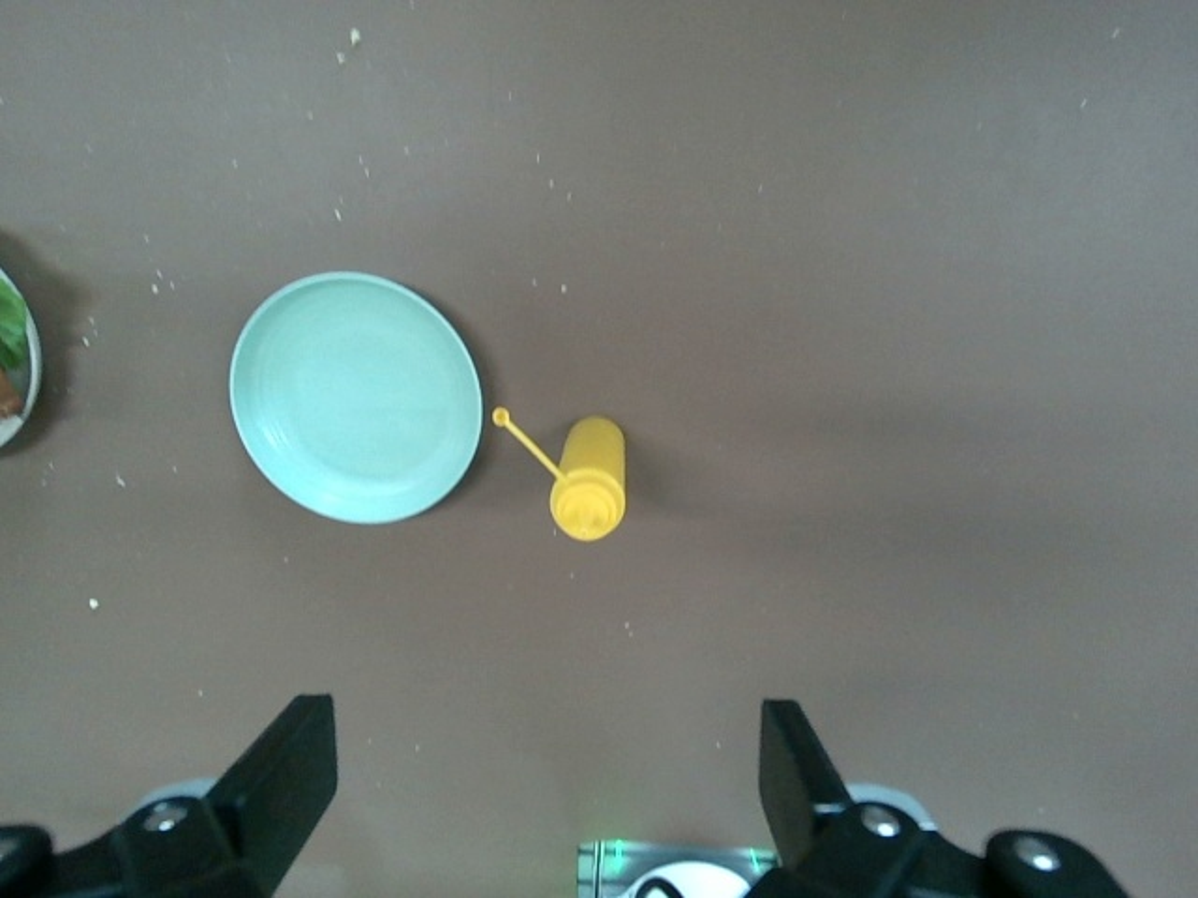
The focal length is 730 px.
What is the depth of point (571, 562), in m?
0.626
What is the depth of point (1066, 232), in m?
0.536
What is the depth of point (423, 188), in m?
0.539
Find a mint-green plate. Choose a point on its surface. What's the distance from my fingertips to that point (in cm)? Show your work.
Where the fingertips would meet: at (556, 715), depth ≈ 16.4 cm
Mint-green plate: at (356, 397), depth ≈ 58.4 cm
Forward = object depth - fingertip depth = 58.4 - 16.4 = 42.0 cm
Right of the fingertips ≈ -18.9 cm
Down from the fingertips ≈ -10.4 cm
Distance = sqrt(forward^2 + right^2 + down^2) = sqrt(42.0^2 + (-18.9)^2 + (-10.4)^2) = 47.2 cm
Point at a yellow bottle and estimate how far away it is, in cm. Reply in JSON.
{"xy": [588, 477], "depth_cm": 45.1}
